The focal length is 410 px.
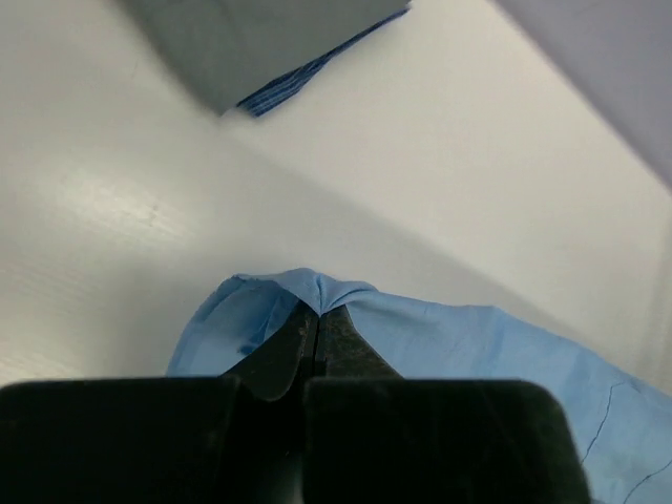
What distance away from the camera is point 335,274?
0.39 meters

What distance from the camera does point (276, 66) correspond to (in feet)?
1.03

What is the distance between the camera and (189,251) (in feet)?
1.09

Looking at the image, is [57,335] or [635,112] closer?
[57,335]

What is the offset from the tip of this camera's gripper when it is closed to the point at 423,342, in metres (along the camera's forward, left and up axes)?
(0.177, -0.073, -0.051)

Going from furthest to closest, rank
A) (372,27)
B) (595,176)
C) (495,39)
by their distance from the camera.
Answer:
(595,176)
(495,39)
(372,27)

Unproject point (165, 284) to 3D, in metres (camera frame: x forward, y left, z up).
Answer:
(0.326, 0.138, -0.021)

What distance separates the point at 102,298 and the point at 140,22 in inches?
8.54

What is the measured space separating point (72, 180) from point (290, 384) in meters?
0.31

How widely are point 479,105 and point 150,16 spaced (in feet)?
1.12

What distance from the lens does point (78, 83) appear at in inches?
11.88

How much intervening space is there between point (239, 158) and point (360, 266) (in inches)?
5.88

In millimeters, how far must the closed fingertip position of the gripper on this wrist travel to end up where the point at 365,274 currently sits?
255

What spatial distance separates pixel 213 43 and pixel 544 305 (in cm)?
45.8

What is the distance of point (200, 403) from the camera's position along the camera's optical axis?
0.03m

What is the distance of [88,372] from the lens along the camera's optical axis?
0.30 m

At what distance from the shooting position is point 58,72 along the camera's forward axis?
0.30m

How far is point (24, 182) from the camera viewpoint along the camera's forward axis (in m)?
0.29

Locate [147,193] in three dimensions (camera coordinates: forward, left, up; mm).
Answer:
(321, 150, 50)

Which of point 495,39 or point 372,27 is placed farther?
point 495,39

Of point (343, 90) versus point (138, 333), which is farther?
point (343, 90)

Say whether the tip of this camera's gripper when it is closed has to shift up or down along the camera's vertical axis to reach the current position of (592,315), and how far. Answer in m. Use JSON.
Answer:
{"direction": "down", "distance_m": 0.061}

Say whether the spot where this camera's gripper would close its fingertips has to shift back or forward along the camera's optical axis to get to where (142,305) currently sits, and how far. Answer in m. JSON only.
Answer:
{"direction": "forward", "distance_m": 0.169}

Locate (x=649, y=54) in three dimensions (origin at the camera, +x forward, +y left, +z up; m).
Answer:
(0.457, -0.349, 0.229)

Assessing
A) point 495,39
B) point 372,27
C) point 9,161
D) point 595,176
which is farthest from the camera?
point 595,176

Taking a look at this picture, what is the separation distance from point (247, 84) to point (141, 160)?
102 millimetres

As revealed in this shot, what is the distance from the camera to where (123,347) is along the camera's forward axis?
313 mm
